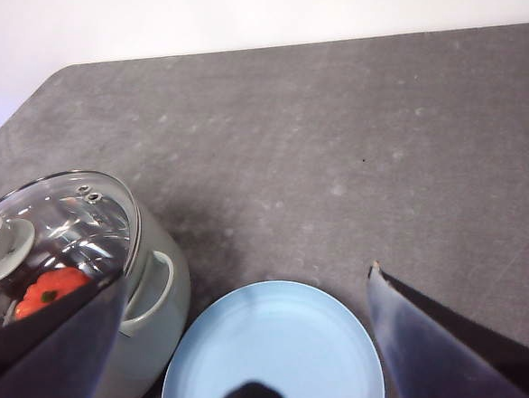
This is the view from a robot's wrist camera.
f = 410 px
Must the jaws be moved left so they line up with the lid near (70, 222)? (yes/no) yes
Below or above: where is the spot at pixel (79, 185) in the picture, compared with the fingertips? above
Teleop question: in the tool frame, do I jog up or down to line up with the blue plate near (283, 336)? down
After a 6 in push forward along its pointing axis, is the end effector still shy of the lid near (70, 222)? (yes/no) yes
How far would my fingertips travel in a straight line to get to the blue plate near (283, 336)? approximately 29.7 cm
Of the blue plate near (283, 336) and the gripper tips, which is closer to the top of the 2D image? the gripper tips
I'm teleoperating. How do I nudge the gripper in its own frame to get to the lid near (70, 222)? left by 20.1 cm, down by 12.2 cm, forward by 31.0 cm
